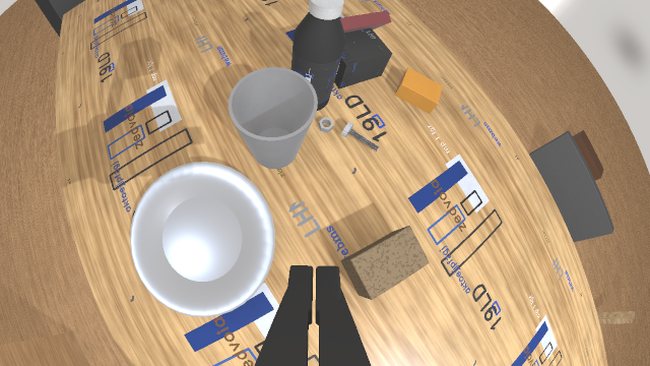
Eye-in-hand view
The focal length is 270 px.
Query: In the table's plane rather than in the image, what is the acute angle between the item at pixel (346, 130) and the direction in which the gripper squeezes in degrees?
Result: 32
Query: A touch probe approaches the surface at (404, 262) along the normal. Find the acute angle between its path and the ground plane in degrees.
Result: 90
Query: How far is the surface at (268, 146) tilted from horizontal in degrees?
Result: 83
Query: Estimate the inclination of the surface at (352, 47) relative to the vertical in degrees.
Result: 90
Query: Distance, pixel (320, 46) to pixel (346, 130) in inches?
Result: 4
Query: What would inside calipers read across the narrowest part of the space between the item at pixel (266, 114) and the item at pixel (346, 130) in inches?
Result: 2
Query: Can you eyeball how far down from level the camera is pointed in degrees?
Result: 71
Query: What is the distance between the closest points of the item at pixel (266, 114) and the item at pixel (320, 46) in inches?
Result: 1
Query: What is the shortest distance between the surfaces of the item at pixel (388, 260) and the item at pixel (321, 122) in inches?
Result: 6
